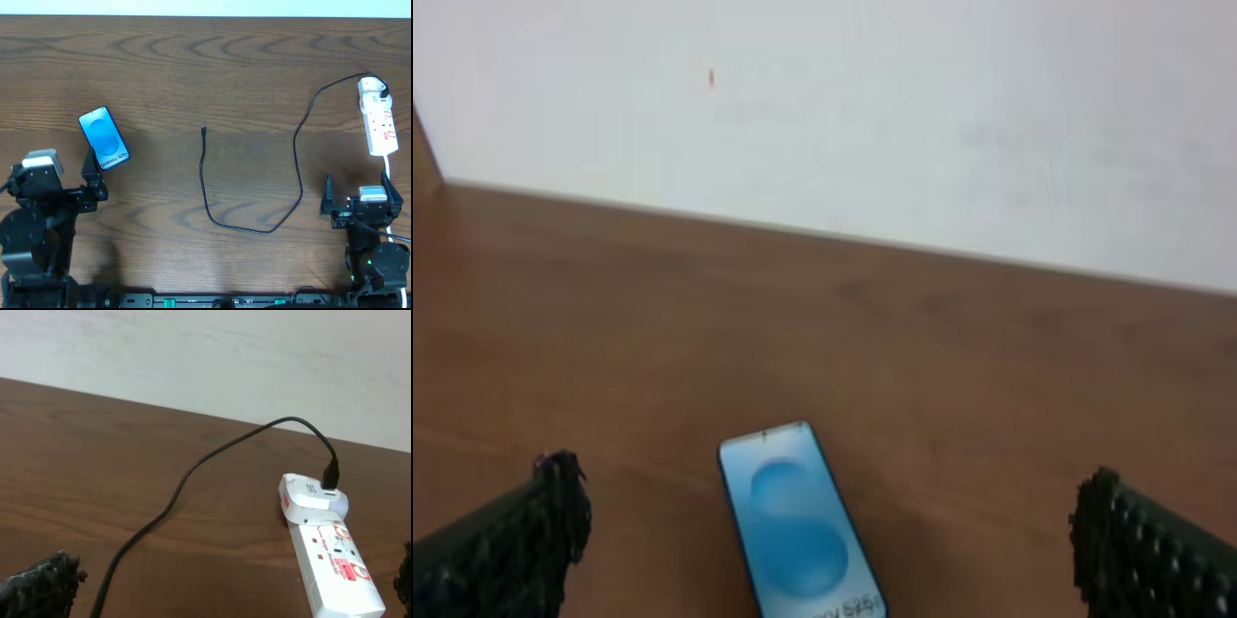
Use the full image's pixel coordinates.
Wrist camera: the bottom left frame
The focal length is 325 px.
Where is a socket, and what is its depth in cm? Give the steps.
Location: (332, 556)
Endpoints: (303, 580), (364, 564)
Span in the image = √((364 − 303)² + (580 − 564)²) = 63 px
Real span ≈ 5.9 cm
Distance from the camera = focal length × real span ÷ span in the image = 325 × 5.9 ÷ 63 = 30.4 cm
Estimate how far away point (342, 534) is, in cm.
33.4
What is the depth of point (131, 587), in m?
0.27
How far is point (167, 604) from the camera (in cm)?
26.3
